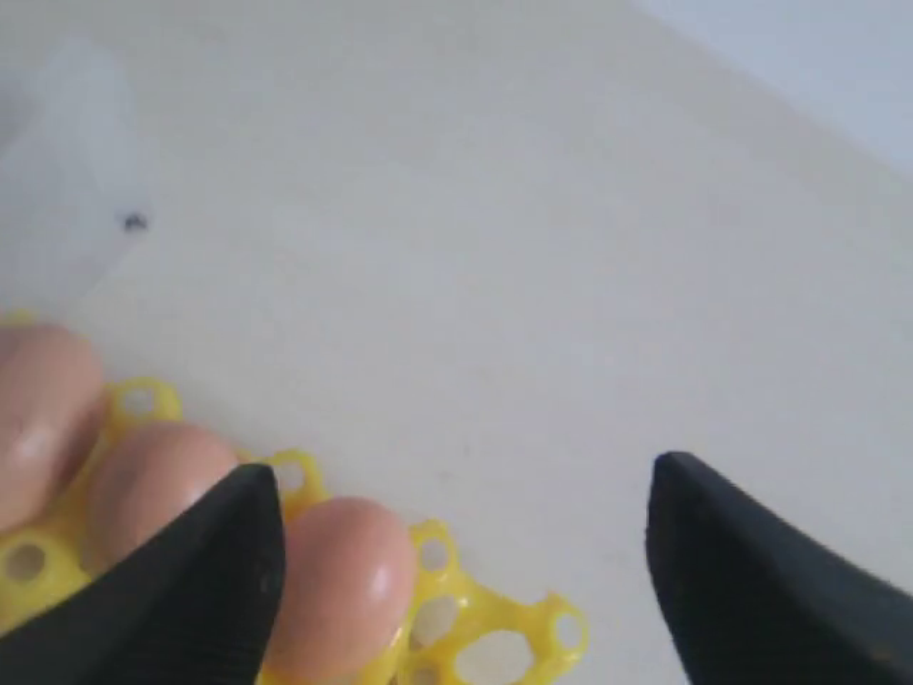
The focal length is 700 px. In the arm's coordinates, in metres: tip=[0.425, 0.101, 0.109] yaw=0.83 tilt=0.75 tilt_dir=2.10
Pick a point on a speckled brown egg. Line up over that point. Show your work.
Speckled brown egg: at (166, 464)
Spot straight below the gripper: (382, 532)
Error right in the picture ~ -0.055 m
Error up in the picture ~ 0.015 m
Picture right, in the arm's axes = (cos(yaw), sin(yaw)) = (cos(0.83), sin(0.83)) = (0.675, 0.738)
Picture up, in the arm's axes = (-sin(yaw), cos(yaw)) = (-0.738, 0.675)
Move = error right * picture right + error up * picture up = -0.055 * (0.675, 0.738) + 0.015 * (-0.738, 0.675) = (-0.048, -0.030) m
New position = tip + move = (0.425, 0.101) + (-0.048, -0.030) = (0.377, 0.071) m
Length of the move = sqrt((-0.048)**2 + (-0.030)**2) = 0.057 m
Lined up before moving (within 0.02 m)? 0.057 >= 0.02, so no
